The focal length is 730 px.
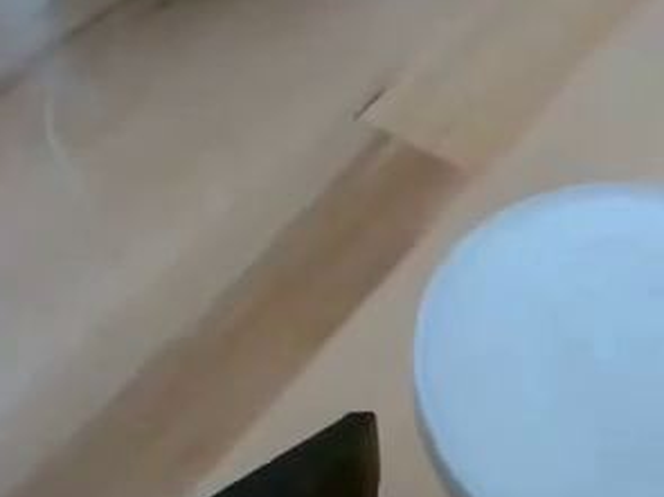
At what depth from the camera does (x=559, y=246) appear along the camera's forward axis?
0.258 ft

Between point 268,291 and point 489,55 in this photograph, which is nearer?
point 268,291

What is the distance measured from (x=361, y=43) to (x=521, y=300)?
16.2 centimetres

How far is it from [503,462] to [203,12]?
0.207 meters

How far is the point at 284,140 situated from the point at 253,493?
0.439 ft

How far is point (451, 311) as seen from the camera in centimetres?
7.6

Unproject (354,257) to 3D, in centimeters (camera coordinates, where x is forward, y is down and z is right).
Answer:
(17.1, 0.2, 0.6)

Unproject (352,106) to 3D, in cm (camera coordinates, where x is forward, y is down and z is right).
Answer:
(20.6, -3.8, 0.6)

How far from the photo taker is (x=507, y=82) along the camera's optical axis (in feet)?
0.668

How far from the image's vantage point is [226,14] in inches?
9.53

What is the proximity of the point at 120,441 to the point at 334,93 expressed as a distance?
4.29 inches

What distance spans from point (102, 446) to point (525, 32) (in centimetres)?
15.9

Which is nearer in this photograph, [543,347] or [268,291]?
[543,347]

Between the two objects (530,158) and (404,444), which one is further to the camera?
(530,158)

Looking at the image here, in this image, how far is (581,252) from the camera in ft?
0.255

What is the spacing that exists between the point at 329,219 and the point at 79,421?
0.226ft

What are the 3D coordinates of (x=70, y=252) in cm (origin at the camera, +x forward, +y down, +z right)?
(18.6, 0.2, -5.9)

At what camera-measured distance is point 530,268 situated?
78mm

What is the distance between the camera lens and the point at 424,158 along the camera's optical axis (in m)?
0.189

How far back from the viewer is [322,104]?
0.208 metres

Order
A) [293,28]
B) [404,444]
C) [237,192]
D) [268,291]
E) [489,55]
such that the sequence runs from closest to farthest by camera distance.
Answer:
[404,444], [268,291], [237,192], [489,55], [293,28]

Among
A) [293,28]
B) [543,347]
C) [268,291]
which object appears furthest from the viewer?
[293,28]

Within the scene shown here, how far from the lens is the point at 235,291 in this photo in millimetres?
171
